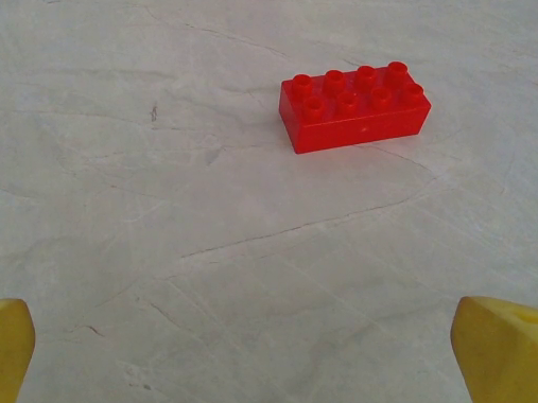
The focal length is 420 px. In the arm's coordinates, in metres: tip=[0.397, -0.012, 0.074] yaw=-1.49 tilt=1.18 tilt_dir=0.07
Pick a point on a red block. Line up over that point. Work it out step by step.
Red block: pixel (336, 109)
Spot straight below the gripper: (237, 387)
Offset right in the picture ≈ 0.045 m
Offset up in the picture ≈ 0.108 m
Picture right, in the arm's axes = (cos(yaw), sin(yaw)) = (cos(-1.49), sin(-1.49)) = (0.081, -0.997)
Picture up, in the arm's axes = (-sin(yaw), cos(yaw)) = (0.997, 0.081)
Move = offset right × picture right + offset up × picture up = 0.045 × (0.081, -0.997) + 0.108 × (0.997, 0.081) = (0.111, -0.036) m
Target = tip + move = (0.397, -0.012) + (0.111, -0.036) = (0.508, -0.048) m
Distance to move = √(0.111² + (-0.036)²) = 0.117 m
Already lined up (within 0.02 m)? 0.117 ≥ 0.02, so no
